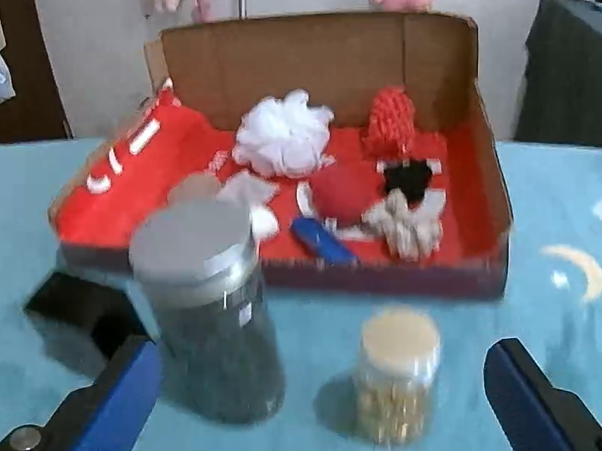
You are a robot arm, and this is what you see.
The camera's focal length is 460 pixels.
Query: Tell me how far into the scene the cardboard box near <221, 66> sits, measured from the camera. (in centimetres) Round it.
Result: 51 cm
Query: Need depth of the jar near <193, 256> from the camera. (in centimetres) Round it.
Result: 18 cm
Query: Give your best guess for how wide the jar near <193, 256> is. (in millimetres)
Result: 51 mm
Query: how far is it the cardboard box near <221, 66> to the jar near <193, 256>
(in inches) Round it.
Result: 15 in
